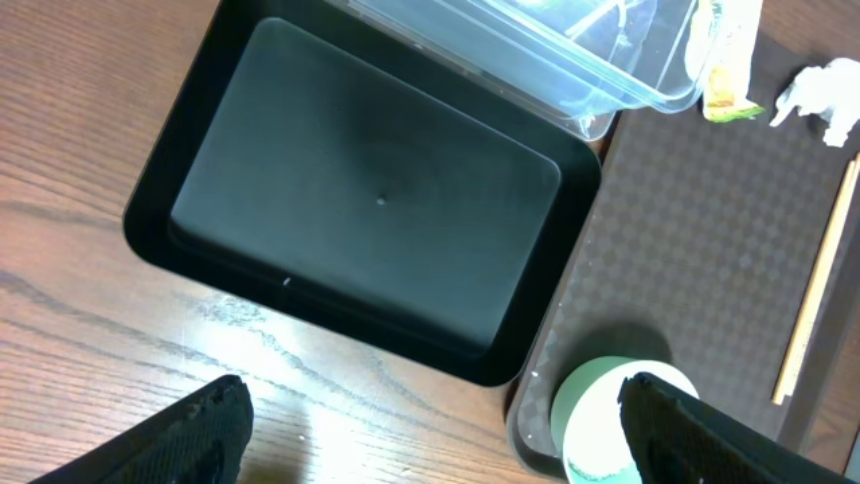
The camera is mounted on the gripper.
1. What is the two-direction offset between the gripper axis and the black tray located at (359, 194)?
0.053 meters to the left; 0.035 meters down
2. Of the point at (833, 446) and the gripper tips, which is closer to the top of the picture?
the gripper tips
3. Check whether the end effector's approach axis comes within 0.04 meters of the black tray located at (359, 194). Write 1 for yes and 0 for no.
0
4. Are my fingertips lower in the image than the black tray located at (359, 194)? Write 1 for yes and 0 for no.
1
